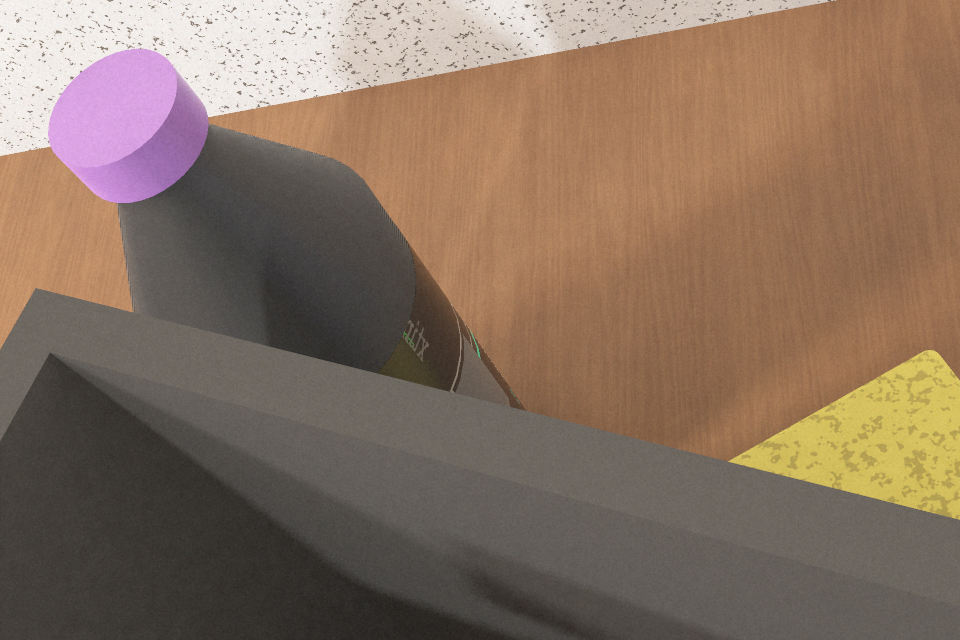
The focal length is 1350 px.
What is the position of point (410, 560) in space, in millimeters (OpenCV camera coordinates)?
(-14, 49, 274)

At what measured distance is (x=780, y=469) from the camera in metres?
0.388

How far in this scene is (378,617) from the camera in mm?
353

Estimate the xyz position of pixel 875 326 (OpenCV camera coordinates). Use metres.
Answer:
(0.125, 0.002, 0.426)

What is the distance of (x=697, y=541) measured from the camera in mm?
181

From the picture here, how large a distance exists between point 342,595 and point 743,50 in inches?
10.55

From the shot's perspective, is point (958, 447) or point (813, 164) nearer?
point (958, 447)

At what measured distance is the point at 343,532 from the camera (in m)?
0.275

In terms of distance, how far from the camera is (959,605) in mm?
163

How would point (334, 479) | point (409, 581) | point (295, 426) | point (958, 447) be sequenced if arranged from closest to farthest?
point (295, 426)
point (334, 479)
point (409, 581)
point (958, 447)

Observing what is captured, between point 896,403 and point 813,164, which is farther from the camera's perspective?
point 813,164

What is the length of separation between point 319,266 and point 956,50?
0.271 meters

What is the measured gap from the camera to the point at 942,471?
37.2 cm

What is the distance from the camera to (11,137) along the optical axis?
593mm

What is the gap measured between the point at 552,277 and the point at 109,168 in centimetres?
23.1

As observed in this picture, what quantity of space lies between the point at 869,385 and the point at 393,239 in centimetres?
15.4

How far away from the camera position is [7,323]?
1.815 feet

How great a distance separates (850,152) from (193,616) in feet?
0.934

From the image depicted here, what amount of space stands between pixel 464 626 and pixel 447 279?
0.189 m

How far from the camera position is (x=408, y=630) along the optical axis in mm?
367

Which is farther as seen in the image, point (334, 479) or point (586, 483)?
point (334, 479)

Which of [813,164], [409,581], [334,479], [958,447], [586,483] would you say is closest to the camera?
[586,483]

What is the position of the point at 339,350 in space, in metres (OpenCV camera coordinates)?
(-0.033, 0.007, 0.312)
